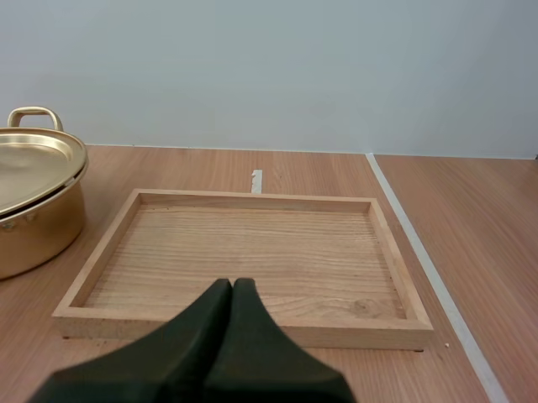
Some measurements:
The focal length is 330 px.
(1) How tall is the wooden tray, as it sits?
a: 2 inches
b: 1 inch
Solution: b
